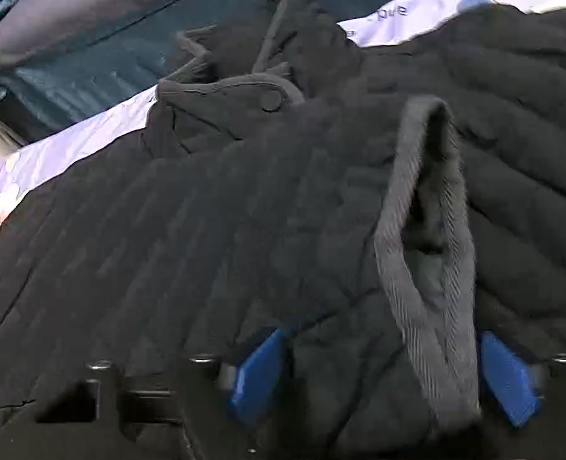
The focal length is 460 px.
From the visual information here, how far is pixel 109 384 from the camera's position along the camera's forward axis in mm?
86

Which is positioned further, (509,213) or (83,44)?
(83,44)

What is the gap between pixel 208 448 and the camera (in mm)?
67

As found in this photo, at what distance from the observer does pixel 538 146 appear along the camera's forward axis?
160 millimetres

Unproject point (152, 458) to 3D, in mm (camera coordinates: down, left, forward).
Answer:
(32, 20, 61)

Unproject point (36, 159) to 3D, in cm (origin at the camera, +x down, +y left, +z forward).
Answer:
(-8.2, 30.5, 51.4)

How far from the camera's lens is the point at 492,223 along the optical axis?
0.169 m

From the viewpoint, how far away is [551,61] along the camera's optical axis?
6.28 inches

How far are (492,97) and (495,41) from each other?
3.0 centimetres

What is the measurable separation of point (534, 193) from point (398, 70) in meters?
0.087

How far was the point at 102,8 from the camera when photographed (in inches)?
34.04

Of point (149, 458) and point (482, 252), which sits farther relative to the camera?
point (482, 252)

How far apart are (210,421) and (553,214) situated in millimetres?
144

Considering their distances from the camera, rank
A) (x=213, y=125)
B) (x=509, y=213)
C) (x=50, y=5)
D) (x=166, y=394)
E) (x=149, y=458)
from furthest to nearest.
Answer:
1. (x=50, y=5)
2. (x=213, y=125)
3. (x=509, y=213)
4. (x=166, y=394)
5. (x=149, y=458)

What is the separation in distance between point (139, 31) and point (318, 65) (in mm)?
760

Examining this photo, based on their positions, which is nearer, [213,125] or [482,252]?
[482,252]

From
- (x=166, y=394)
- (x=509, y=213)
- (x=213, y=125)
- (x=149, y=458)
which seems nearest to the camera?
(x=149, y=458)

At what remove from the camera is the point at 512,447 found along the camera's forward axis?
2.26 inches

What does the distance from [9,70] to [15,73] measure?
24 millimetres

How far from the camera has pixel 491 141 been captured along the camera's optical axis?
0.171 m

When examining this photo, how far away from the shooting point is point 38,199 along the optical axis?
353 mm

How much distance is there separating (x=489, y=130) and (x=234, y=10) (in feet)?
2.366

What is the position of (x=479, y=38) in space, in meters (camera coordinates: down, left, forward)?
(-0.089, -0.087, 0.188)
